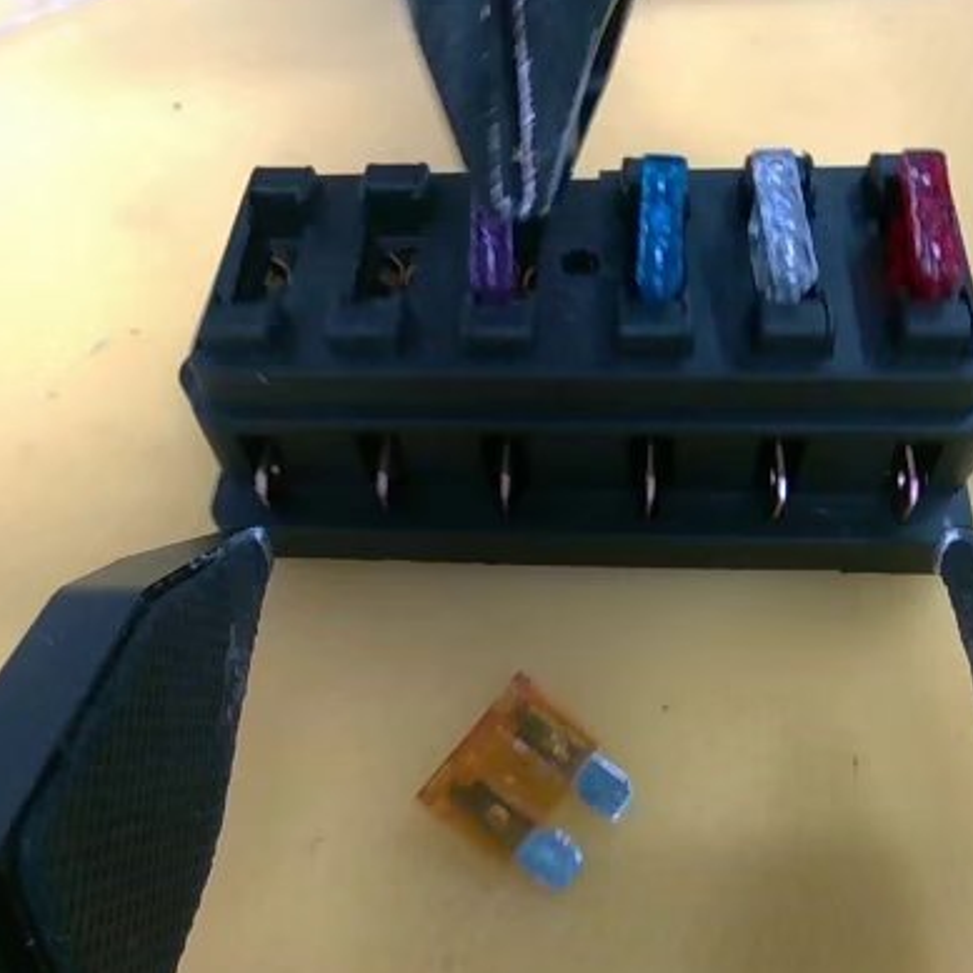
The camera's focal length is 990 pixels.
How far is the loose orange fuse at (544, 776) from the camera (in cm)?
11.3
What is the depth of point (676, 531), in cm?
12.0
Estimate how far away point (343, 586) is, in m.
0.130
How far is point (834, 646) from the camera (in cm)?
11.9
